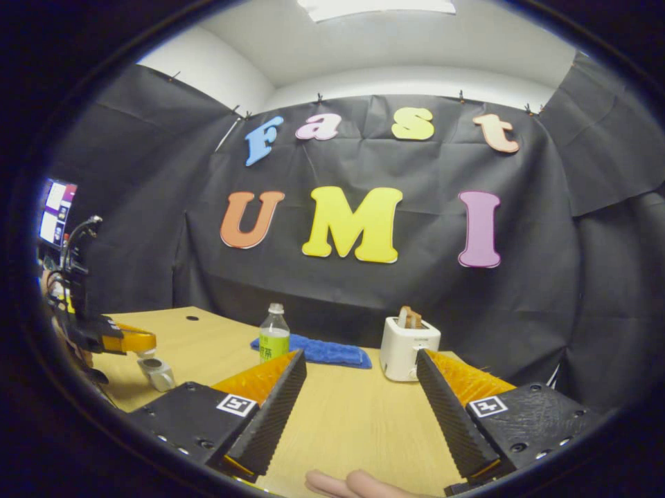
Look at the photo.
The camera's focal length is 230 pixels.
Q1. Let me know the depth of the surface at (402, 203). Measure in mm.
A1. Around 750mm

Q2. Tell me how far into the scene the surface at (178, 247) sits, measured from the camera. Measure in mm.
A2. Around 1105mm

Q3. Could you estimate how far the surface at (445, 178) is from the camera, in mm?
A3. Around 720mm

